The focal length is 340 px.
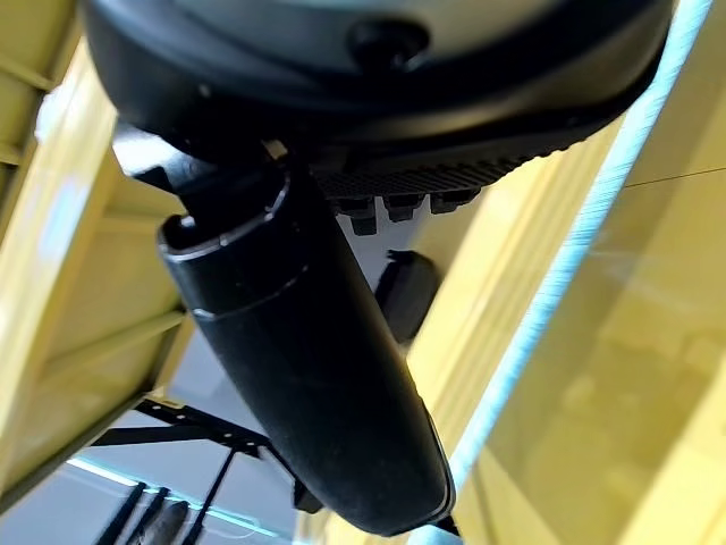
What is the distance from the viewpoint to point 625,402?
54.7 centimetres

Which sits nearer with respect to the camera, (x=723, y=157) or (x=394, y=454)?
(x=394, y=454)

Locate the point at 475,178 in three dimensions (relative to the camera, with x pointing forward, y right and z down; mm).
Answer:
(82, 27, -25)

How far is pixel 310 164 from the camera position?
6.4 centimetres

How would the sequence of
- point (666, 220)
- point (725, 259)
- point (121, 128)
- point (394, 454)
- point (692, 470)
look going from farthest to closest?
point (666, 220) → point (725, 259) → point (692, 470) → point (394, 454) → point (121, 128)

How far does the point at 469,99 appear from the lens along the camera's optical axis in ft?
0.189

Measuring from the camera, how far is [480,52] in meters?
0.052

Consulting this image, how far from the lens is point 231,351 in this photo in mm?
74

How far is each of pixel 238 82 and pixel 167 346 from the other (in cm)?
84.1

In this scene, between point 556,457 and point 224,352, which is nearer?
point 224,352

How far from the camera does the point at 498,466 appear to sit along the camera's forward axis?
0.745m

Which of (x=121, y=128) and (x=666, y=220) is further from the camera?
(x=666, y=220)

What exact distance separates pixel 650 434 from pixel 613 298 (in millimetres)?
254

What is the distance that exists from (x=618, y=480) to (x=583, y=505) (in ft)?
0.242

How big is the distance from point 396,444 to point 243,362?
43mm

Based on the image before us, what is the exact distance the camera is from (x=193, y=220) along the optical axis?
6.6 cm

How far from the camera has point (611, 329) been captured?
0.625 m

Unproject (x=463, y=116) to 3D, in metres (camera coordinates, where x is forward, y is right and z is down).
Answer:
(0.060, 0.018, -0.029)

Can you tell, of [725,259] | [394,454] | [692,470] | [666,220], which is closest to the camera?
[394,454]

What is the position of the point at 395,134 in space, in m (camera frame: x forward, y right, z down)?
(0.060, 0.006, -0.026)

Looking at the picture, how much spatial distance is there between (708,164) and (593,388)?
0.430m

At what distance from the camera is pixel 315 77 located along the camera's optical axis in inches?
1.97

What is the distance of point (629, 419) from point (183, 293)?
677mm
